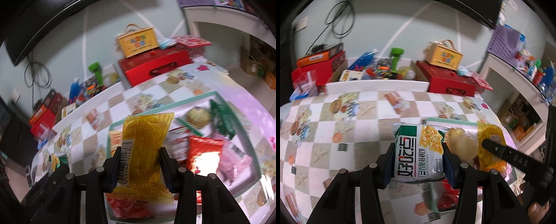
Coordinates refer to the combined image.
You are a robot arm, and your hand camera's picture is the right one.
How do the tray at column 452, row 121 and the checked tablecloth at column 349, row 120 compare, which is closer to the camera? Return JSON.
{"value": "checked tablecloth"}

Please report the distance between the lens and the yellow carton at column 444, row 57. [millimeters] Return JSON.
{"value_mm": 541}

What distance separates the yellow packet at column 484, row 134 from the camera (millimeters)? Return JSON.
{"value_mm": 168}

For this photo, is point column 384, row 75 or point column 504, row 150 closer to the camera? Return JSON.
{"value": "point column 504, row 150"}

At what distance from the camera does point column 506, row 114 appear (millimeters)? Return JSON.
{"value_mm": 1250}

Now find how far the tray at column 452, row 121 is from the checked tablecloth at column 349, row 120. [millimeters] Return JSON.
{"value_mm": 292}

